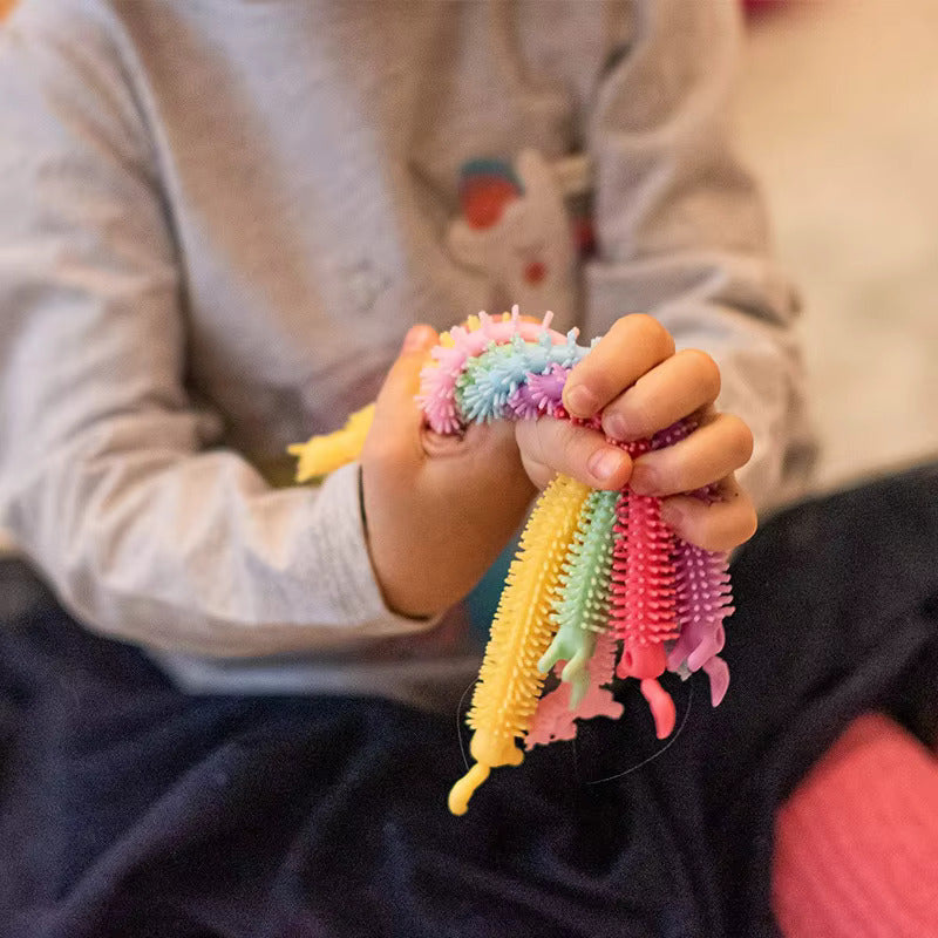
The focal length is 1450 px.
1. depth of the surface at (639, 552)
It's about 43.3 centimetres away.
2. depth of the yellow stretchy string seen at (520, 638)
It's about 44.9 centimetres away.
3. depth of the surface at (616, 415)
It's about 43.8 centimetres away.
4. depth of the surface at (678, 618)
It's about 43.9 centimetres away.
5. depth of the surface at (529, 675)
It's about 45.1 centimetres away.
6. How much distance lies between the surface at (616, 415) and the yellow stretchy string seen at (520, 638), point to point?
They're about 7.5 centimetres apart.
